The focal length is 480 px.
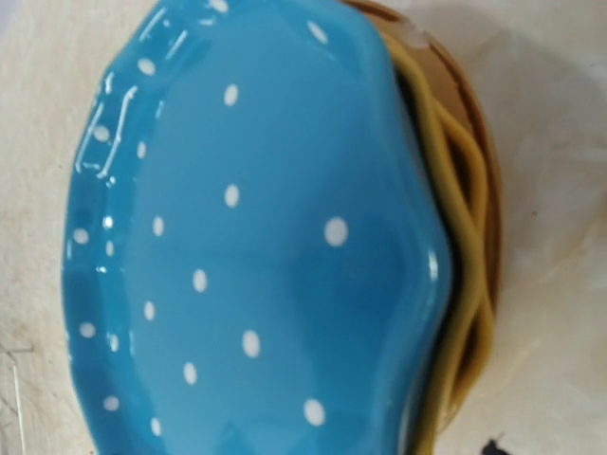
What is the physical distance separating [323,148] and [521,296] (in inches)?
3.64

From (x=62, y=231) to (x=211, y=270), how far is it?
11.15 inches

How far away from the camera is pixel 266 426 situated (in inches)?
5.20

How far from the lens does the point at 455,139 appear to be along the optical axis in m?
0.127

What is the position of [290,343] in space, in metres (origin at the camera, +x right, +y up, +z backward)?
(-0.002, -0.031, -0.126)

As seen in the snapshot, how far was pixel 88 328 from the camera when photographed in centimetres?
21.2

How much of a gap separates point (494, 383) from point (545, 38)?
0.404 ft

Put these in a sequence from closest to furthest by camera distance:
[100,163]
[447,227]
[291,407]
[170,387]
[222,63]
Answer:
[447,227], [291,407], [222,63], [170,387], [100,163]

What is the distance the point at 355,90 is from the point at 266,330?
0.225ft

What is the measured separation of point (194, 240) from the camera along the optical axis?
0.161 m

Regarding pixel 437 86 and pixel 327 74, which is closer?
pixel 327 74

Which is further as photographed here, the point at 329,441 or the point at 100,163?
the point at 100,163

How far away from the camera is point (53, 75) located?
1.272 feet

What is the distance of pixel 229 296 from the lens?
0.477 ft

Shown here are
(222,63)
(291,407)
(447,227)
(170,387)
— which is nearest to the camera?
(447,227)

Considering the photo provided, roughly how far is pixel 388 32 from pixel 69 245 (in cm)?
17.0

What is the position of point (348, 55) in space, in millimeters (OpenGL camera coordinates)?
(11, 39, -105)

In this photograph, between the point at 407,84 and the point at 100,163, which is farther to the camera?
the point at 100,163

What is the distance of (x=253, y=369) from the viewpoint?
0.137m

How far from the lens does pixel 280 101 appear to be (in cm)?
13.0

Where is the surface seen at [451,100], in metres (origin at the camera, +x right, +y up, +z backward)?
(0.046, 0.038, -0.138)

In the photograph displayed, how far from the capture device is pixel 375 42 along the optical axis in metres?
0.094
